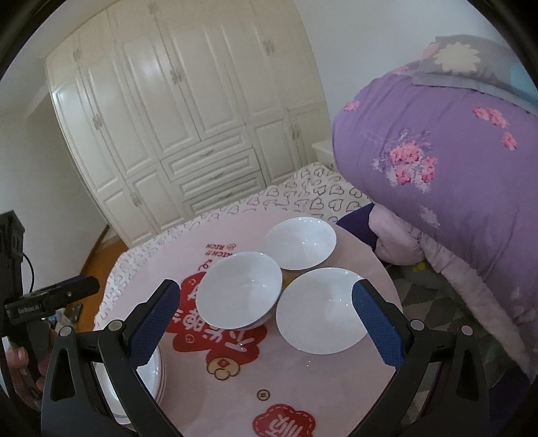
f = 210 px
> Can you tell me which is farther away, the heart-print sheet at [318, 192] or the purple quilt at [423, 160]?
the heart-print sheet
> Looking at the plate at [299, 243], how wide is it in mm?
around 116 mm
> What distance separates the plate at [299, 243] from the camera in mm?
around 362 mm
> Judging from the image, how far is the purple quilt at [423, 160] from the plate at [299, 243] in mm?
around 277 mm
